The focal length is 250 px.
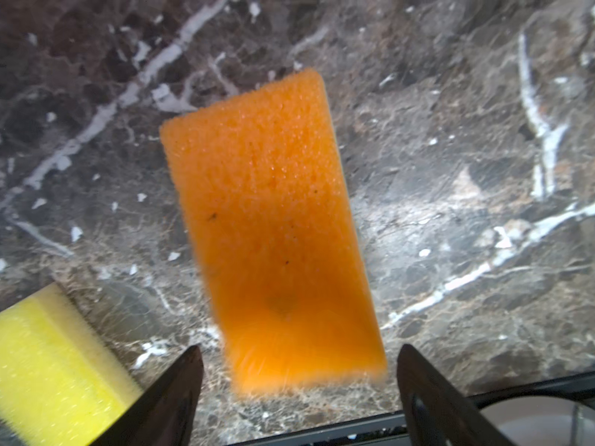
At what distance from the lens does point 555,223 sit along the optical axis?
0.413ft

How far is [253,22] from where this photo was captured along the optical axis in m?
0.106

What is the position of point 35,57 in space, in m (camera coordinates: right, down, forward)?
(-0.122, -0.072, 0.114)

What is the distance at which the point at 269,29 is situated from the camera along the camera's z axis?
10.6 centimetres

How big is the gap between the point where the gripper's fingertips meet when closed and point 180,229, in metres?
0.087

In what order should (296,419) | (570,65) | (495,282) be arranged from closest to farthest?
(570,65) < (495,282) < (296,419)

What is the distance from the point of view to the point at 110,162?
0.127 meters

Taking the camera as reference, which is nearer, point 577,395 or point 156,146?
point 156,146

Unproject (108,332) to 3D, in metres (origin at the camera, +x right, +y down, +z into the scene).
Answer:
(-0.118, 0.064, 0.158)

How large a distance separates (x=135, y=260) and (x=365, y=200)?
0.429ft

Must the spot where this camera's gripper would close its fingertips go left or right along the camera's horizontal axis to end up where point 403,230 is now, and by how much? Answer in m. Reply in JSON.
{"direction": "right", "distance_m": 0.056}

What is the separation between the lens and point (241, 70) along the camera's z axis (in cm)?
11.2

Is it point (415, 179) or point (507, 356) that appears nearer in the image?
point (415, 179)

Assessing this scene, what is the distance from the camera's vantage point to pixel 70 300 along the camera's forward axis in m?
0.152

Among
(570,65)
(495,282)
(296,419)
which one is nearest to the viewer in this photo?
(570,65)

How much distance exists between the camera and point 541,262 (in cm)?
13.2

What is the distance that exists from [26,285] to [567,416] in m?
0.334

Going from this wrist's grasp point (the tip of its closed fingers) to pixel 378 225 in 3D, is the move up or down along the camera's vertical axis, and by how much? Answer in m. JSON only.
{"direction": "up", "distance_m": 0.047}

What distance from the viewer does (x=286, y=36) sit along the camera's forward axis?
0.351 ft

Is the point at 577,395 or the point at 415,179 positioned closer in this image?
the point at 415,179

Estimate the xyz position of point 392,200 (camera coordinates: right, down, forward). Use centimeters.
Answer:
(4.8, -1.1, 12.6)

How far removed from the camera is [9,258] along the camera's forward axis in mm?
146

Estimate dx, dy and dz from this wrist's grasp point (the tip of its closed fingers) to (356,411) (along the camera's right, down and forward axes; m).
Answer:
(0.039, 0.068, 0.073)

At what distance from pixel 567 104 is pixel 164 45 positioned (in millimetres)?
181

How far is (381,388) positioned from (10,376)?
0.708ft

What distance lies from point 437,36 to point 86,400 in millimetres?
255

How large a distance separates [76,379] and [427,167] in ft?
0.720
